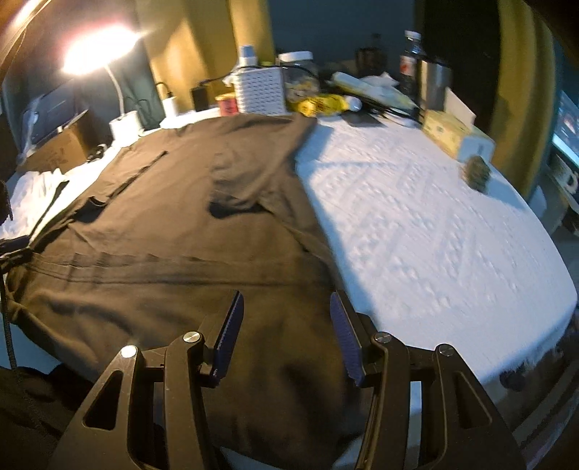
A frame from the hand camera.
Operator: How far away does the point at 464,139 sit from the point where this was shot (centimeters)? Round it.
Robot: 24
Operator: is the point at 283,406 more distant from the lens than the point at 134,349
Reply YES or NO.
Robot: YES
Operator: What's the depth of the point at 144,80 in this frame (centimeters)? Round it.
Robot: 40
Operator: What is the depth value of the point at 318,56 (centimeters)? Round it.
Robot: 57
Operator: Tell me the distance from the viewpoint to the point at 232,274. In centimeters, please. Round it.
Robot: 16
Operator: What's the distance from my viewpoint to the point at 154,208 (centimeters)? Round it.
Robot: 24
